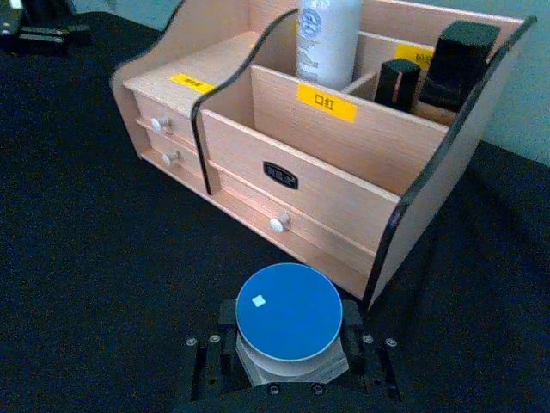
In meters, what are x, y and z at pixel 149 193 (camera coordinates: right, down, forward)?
(-0.119, -0.013, 0.325)

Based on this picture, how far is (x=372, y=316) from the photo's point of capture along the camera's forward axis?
0.751 ft

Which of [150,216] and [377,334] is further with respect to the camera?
[150,216]

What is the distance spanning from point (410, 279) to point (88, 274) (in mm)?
245

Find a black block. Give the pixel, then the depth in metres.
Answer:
(460, 64), 0.192 metres

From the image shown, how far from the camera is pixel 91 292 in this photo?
251 mm

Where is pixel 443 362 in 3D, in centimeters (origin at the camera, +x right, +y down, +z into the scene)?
(10.4, 9.5, 20.5)

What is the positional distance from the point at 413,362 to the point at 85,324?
8.60 inches

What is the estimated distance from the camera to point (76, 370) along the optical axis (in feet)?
0.696

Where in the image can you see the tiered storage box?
(284, 176)

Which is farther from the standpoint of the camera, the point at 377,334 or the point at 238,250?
the point at 238,250

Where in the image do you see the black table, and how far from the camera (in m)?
(78, 249), 0.279 m

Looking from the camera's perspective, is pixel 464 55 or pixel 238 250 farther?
pixel 238 250

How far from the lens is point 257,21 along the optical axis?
1.257ft

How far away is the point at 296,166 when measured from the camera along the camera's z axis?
0.700 ft

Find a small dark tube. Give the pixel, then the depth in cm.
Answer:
(397, 83), 22.1 cm

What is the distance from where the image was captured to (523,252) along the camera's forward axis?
0.257m

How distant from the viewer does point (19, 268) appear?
0.267 m

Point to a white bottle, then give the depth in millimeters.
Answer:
(326, 39), 233 millimeters

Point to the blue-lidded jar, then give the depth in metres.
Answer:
(290, 308), 0.148 metres

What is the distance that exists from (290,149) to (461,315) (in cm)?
15.9

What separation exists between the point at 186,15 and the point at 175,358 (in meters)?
0.306

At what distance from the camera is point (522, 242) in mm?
263
